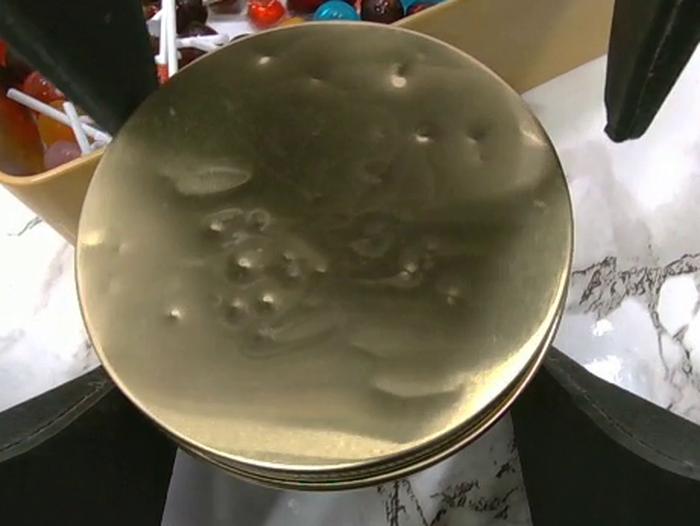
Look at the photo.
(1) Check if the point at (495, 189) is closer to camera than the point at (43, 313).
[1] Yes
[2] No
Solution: [1]
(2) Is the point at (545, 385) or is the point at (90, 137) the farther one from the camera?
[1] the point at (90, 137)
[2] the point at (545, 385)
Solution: [1]
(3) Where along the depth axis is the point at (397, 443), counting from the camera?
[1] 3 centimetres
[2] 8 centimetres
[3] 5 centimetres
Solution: [2]
